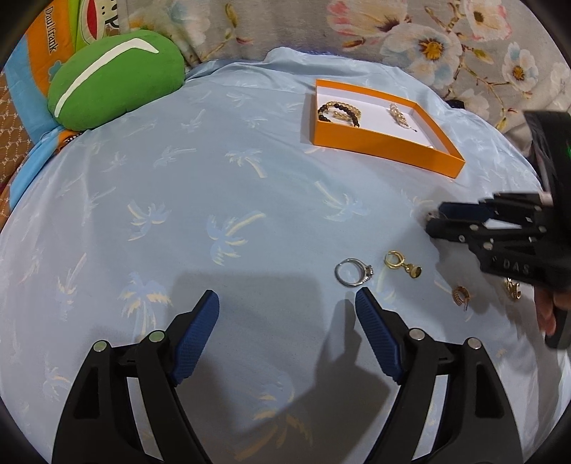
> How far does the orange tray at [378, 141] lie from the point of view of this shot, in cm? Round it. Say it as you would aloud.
twenty-one centimetres
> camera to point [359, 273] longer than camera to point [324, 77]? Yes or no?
no
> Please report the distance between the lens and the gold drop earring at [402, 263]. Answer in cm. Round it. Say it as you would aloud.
fourteen centimetres
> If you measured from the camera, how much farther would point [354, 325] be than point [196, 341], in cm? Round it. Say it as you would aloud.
three centimetres
